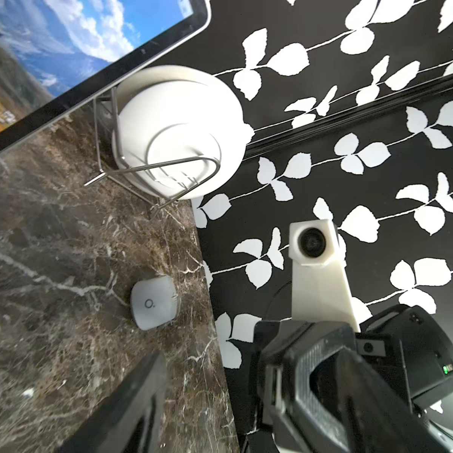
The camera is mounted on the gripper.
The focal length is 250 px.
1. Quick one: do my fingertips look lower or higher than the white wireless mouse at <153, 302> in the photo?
lower
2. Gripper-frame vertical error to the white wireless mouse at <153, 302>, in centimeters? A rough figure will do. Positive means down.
16
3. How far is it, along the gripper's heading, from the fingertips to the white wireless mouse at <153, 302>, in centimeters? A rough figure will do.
19
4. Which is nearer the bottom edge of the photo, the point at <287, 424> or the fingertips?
the point at <287, 424>
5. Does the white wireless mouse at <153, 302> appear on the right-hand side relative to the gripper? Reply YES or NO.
NO
